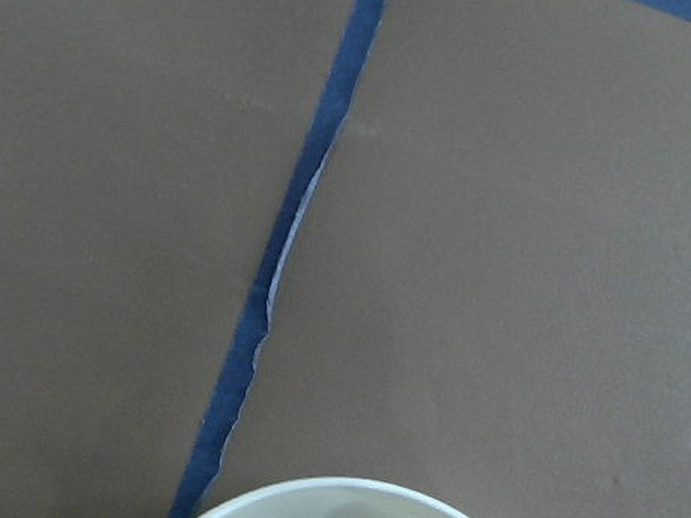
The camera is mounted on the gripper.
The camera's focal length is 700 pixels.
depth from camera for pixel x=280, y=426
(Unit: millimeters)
210 millimeters
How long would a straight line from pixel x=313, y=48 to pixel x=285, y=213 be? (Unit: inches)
2.1 inches
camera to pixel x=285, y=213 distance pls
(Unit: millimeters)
218 millimeters
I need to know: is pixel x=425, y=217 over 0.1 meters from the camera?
yes
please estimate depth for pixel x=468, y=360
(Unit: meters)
0.219 meters
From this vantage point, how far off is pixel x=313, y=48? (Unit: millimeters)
226 millimeters
